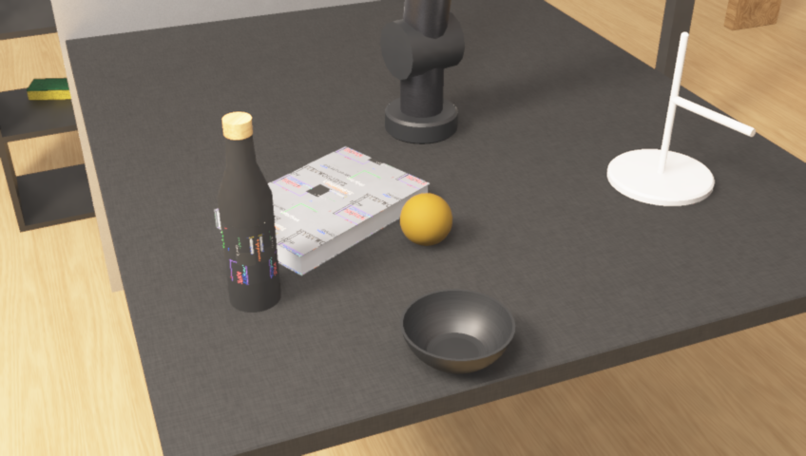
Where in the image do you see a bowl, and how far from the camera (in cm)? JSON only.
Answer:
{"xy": [457, 330], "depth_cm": 101.5}

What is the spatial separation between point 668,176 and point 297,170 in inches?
20.61

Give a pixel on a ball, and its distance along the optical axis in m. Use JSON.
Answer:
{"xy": [426, 219], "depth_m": 1.126}

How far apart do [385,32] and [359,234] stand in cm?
35.6

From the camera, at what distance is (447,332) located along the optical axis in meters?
1.013

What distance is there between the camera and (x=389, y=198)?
3.984 ft

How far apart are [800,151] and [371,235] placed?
6.355 ft

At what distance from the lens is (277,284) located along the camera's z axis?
3.460 ft

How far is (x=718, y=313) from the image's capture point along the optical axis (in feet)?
3.454

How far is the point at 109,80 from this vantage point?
1610mm

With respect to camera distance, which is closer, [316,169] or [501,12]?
[316,169]

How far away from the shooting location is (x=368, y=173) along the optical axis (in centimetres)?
127.1

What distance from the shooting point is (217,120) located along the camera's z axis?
4.842ft

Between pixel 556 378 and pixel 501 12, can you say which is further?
pixel 501 12

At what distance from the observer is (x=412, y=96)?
1.390 meters

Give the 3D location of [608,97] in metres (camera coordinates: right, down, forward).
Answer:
(0.349, -0.222, 1.554)

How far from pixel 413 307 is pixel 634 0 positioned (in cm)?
316.1

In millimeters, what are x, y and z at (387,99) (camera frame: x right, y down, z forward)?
(-26, -217, 1546)

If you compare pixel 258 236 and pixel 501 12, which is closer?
pixel 258 236
